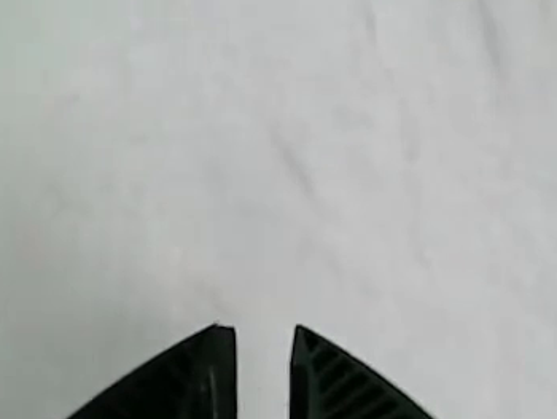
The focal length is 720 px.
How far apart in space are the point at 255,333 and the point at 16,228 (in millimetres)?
82

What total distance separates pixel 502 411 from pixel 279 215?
0.08 m

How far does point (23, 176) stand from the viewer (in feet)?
0.73

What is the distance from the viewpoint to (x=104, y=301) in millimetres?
204

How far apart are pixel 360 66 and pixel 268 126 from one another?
0.103 feet

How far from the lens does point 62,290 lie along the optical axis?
208mm

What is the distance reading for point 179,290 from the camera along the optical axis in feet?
0.66

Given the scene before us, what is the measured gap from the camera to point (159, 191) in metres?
0.21

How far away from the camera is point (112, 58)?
0.23m

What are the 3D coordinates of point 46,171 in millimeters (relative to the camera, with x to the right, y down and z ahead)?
(-71, -12, 222)

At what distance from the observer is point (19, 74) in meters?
0.23

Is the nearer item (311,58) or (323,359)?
(323,359)

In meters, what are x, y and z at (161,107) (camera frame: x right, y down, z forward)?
(-0.035, -0.031, 0.217)

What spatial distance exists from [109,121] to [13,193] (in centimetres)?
3.8

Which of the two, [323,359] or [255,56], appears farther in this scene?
[255,56]

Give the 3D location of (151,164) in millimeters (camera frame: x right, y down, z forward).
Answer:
(-37, -13, 213)

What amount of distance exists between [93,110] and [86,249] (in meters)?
0.04

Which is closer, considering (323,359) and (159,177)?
(323,359)

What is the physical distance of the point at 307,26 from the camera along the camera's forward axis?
0.706ft

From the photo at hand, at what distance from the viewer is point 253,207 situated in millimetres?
205

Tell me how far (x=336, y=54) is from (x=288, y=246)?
57 mm
